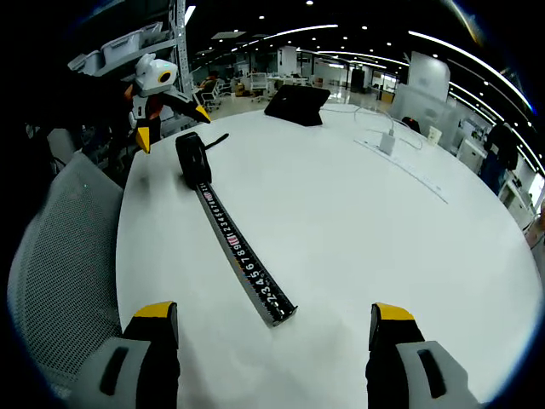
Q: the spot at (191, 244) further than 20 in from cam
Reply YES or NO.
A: NO
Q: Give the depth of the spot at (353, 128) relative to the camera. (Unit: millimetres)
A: 506 mm
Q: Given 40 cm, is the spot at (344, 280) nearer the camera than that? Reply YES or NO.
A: YES
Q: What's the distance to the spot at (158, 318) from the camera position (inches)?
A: 3.0 in
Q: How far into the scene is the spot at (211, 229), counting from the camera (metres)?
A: 0.225 m
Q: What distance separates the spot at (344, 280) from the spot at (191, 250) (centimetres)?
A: 18.2 cm
